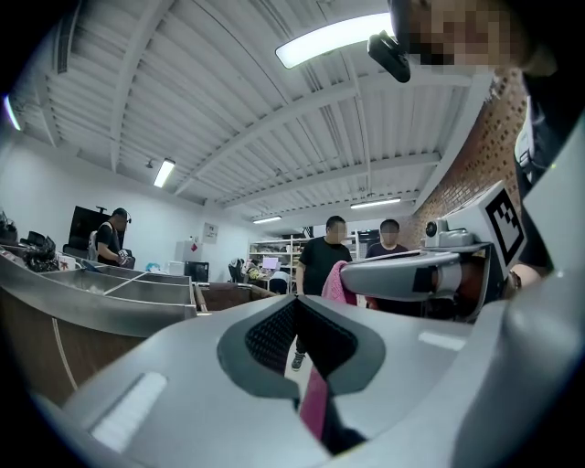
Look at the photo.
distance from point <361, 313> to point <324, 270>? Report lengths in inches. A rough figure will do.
around 44 inches
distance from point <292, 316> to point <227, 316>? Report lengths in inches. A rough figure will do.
around 2 inches
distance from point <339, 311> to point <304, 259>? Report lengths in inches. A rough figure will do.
around 46 inches
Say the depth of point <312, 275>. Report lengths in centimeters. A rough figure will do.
around 115 centimeters
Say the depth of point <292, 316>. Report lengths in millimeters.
around 95 millimeters
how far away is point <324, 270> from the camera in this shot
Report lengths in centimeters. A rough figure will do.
around 112 centimeters
